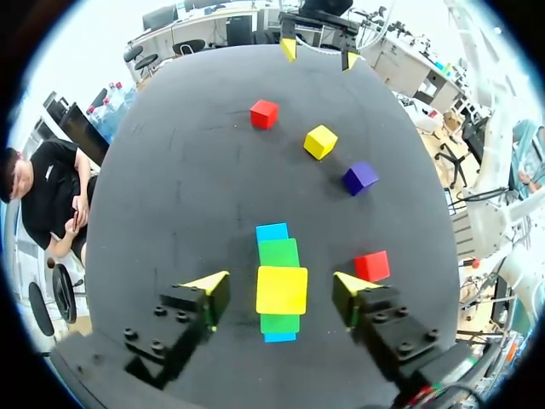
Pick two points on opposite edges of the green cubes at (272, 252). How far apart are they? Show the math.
True size ~ 3.1 cm
Edges: (259, 252), (297, 252)
Size in pixels = 297 - 259 = 38 px
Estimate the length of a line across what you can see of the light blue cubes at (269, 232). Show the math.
True size ~ 3.1 cm
Edges: (256, 235), (287, 229)
Size in pixels = sqrt((287 - 256)**2 + (235 - 229)**2) = 32 px
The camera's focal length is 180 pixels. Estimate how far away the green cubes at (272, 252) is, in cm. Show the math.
Distance from the camera = focal length * true size / size in pixels = 180 * 3.1 / 38 = 14.7 cm
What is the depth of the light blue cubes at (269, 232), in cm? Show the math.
Distance from the camera = focal length * true size / size in pixels = 180 * 3.1 / 32 = 17.4 cm
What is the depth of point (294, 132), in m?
0.26
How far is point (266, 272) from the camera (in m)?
0.10
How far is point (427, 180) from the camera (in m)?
0.25
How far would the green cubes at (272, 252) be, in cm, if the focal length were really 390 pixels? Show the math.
Distance from the camera = focal length * true size / size in pixels = 390 * 3.1 / 38 = 31.8 cm
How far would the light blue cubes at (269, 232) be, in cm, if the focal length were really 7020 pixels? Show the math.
Distance from the camera = focal length * true size / size in pixels = 7020 * 3.1 / 32 = 680.1 cm
